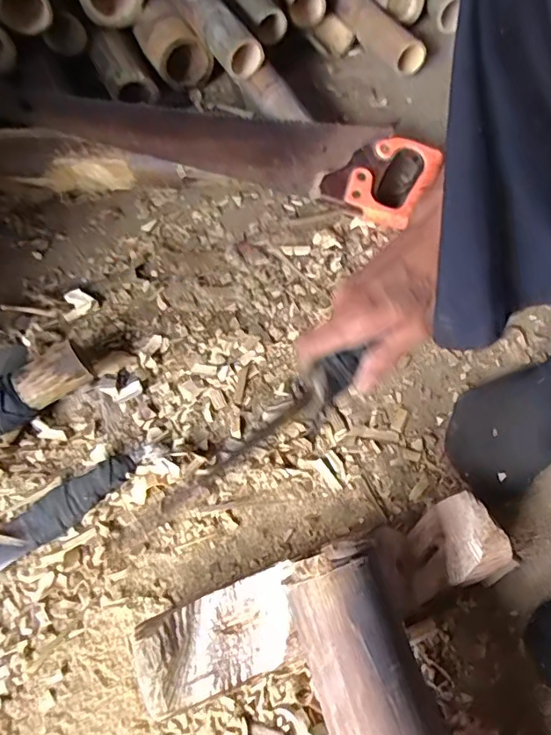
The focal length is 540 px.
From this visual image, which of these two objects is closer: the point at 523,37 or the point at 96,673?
the point at 523,37

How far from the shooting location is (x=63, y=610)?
0.47 metres

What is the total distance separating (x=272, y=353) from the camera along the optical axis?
0.59m

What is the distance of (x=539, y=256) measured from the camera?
37.9 centimetres

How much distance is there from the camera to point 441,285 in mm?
353

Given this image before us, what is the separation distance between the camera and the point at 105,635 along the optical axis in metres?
0.47

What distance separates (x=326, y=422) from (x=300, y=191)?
11.28 inches

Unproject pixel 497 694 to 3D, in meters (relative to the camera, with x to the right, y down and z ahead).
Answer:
(0.183, 0.269, 0.414)

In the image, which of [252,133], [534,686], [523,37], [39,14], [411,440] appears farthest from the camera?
[39,14]

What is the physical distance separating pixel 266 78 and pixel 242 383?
15.61 inches

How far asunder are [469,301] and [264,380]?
27.3 centimetres

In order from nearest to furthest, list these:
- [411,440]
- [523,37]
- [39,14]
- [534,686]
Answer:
[523,37] < [534,686] < [411,440] < [39,14]

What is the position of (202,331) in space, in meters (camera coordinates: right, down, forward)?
(-0.075, -0.038, 0.606)

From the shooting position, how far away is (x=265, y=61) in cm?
70.2

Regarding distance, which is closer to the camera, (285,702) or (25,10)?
(285,702)

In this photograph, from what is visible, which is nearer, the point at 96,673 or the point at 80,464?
the point at 96,673

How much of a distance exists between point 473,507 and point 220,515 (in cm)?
22.8

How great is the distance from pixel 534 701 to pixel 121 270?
599 mm

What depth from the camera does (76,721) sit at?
43.6 centimetres

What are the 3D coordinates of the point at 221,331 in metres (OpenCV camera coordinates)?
(-0.054, -0.038, 0.604)

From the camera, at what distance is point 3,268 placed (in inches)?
26.82

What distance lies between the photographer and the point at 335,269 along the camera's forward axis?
0.64m

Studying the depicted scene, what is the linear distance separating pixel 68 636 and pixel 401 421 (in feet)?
1.15
